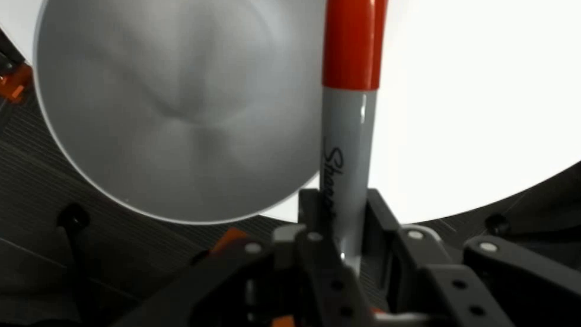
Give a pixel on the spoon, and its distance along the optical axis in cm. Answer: I can't see the spoon here.
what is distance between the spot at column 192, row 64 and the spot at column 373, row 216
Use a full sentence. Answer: distance from the spot at column 192, row 64 to the spot at column 373, row 216 is roughly 18.9 cm
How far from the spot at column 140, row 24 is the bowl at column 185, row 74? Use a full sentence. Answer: The bowl at column 185, row 74 and the spot at column 140, row 24 are 4.2 cm apart.
